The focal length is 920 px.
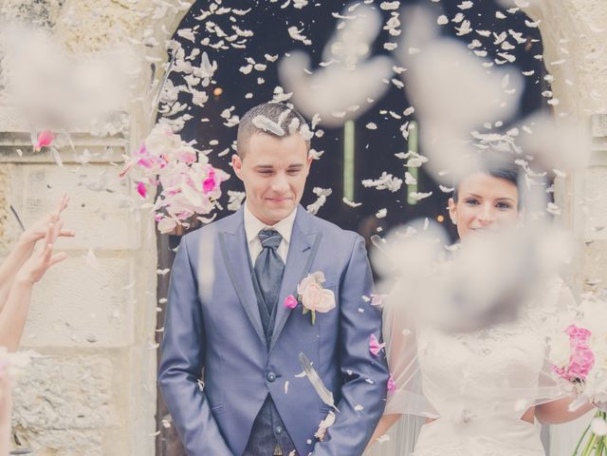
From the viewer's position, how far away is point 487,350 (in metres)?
3.07

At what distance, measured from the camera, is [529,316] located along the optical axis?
3.12 m

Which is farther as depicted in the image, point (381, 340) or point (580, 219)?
point (580, 219)

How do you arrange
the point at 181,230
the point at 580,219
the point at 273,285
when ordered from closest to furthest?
the point at 273,285 < the point at 580,219 < the point at 181,230

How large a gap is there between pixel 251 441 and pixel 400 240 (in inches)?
49.1

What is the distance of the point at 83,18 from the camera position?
3.94 metres

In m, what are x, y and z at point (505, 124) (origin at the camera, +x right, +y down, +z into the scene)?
(1.02, -0.52, 4.65)

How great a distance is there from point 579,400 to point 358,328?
741 millimetres

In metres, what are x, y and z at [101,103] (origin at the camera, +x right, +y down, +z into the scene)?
(-0.84, -0.52, 3.84)

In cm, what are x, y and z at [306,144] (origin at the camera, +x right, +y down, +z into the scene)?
(1, -26, 291)

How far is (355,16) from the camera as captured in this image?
491 cm

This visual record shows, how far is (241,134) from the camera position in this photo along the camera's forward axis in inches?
115

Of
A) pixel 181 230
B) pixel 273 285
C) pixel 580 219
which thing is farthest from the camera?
pixel 181 230

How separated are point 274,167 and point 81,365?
1.60 metres

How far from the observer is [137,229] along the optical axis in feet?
13.1

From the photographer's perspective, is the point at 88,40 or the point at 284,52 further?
the point at 284,52

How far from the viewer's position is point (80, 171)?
12.9ft

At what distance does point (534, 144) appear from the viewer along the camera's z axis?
404cm

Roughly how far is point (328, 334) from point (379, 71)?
255cm

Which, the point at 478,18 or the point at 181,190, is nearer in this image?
the point at 181,190

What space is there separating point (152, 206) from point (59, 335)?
0.72 m

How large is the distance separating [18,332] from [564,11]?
2.61m

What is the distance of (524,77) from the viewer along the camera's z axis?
464 cm
